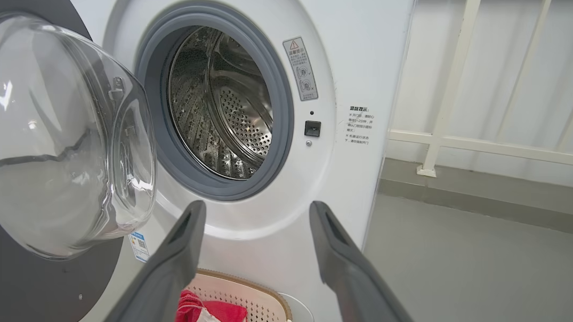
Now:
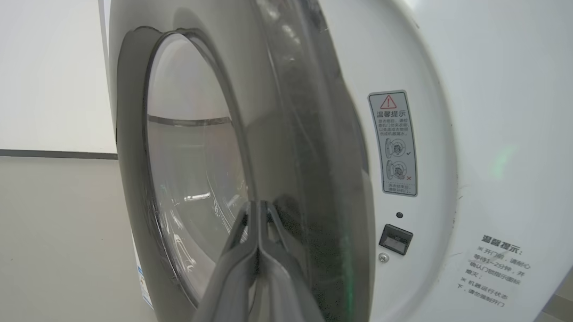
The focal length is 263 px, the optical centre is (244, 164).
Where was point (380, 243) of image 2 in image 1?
[305, 133]
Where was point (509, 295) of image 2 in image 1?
[368, 136]
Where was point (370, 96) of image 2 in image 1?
[283, 42]
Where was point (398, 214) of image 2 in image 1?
[311, 112]
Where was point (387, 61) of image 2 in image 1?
[288, 20]
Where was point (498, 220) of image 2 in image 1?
[354, 95]
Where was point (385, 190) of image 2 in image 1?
[301, 99]
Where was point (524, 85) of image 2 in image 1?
[351, 21]
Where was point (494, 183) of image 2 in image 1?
[348, 75]
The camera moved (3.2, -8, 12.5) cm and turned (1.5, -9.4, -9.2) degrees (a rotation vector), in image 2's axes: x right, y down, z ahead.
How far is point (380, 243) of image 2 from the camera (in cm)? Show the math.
Match in image 1: (305, 133)
Lens distortion: small
Without the rotation = (305, 133) rotated by (-1.5, 9.4, 9.2) degrees = (356, 153)
Parallax in y = 153 - 243 = -90 px
Pixels from centre = 153 - 164 = -11 px
Depth = (focal length * move down - pixels from centre * move ahead) / parallax = (263 * (-8) - (-11) * 12.5) / (-90) = (-2104 - (-137.5)) / (-90) = -1966.5 / (-90) = 21.9 cm
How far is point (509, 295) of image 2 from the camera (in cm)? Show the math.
Match in image 1: (368, 136)
Lens distortion: too large to triangulate
Estimated depth ~ 15.1 cm
